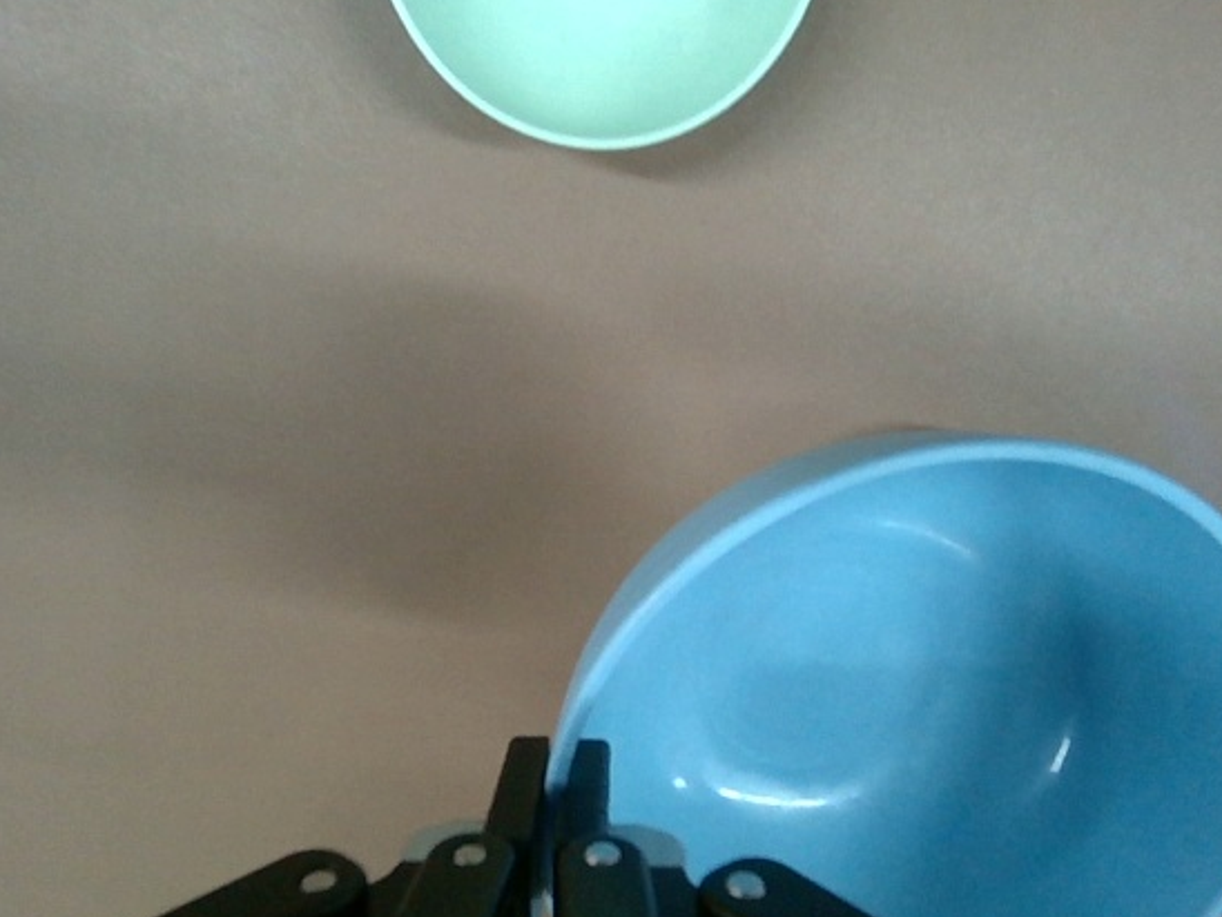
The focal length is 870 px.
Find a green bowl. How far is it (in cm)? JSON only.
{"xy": [587, 47], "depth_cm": 29.8}
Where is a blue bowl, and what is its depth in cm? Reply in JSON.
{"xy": [977, 679], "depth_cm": 19.3}
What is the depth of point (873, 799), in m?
0.200
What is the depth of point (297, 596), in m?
0.374
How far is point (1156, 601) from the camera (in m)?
0.162
